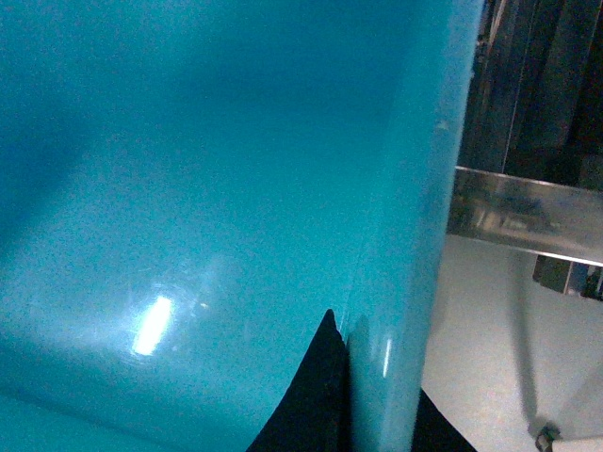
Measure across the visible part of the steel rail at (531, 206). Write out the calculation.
Actual size ≈ 3.7 cm
Opposite edges: (523, 248), (536, 181)
Size in the image = √((536 − 523)² + (248 − 181)²) = 68 px
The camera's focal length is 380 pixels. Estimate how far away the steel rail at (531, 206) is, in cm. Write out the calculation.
Distance from the camera = focal length × actual size ÷ size in the image = 380 × 3.7 ÷ 68 = 20.7 cm
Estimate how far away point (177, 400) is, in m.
0.168
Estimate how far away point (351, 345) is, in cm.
8.5
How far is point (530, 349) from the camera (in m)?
0.914
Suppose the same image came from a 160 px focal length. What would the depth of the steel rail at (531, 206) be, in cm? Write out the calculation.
Distance from the camera = focal length × actual size ÷ size in the image = 160 × 3.7 ÷ 68 = 8.7 cm
